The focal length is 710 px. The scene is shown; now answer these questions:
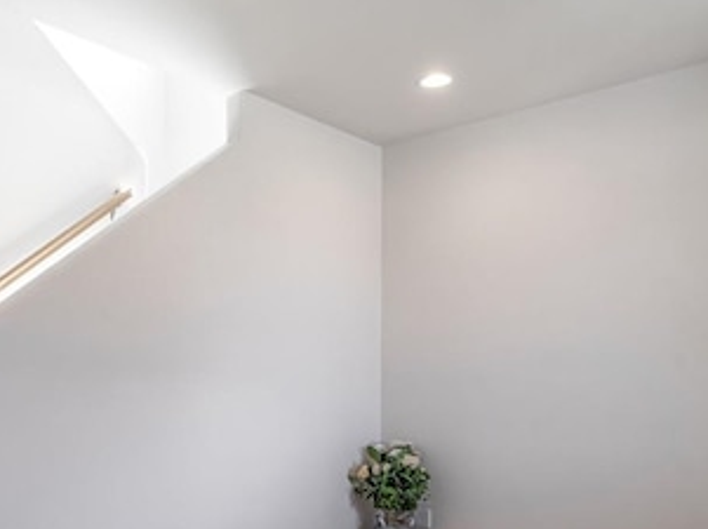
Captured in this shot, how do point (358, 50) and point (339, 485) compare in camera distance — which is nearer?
point (358, 50)

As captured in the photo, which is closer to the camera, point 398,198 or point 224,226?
point 224,226

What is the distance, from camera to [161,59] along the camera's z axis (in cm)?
356

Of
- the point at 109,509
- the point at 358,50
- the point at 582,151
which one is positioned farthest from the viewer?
the point at 582,151

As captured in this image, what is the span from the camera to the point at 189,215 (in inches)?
139

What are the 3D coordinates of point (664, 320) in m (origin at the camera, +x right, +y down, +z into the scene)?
(1.52, 0.31, 3.89)

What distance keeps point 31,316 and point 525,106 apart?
3.02m

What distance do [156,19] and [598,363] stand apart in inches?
111

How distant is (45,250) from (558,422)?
3092 mm

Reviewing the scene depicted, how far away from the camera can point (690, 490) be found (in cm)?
367

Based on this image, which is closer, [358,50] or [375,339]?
[358,50]

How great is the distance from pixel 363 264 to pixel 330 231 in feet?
1.25

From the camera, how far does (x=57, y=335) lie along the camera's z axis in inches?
111

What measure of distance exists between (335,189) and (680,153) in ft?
5.93

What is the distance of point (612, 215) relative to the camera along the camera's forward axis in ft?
13.5

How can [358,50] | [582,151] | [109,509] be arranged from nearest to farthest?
[109,509] → [358,50] → [582,151]

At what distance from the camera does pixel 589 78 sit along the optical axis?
4095mm

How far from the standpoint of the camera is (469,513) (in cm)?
428

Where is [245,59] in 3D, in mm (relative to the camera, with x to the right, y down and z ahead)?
(-552, -982, 3593)

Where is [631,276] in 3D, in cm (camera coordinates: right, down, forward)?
(139, 9, 401)

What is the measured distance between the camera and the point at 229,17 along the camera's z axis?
3.18 meters

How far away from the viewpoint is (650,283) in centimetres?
395

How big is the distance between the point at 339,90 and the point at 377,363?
1746mm
